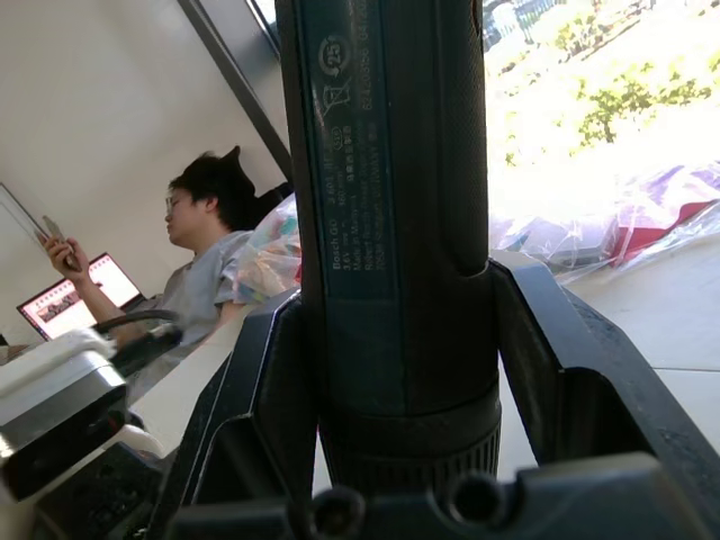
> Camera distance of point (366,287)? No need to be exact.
About 7 centimeters.
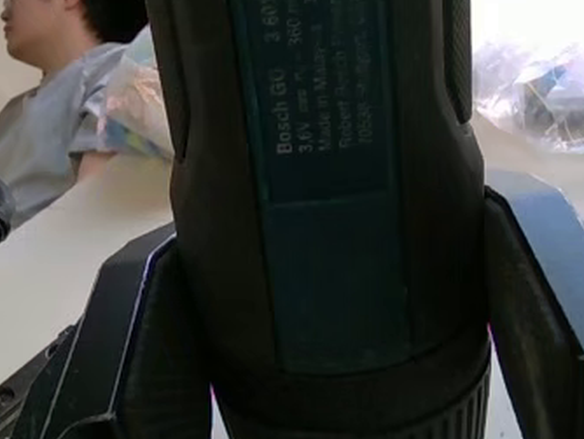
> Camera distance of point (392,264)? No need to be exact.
About 7 centimeters.
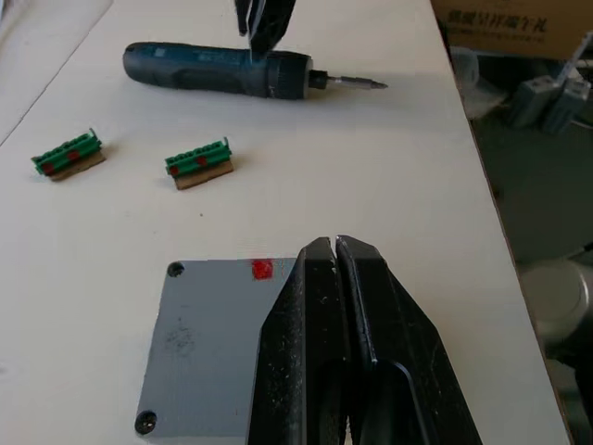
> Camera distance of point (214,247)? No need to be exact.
About 24 centimeters.
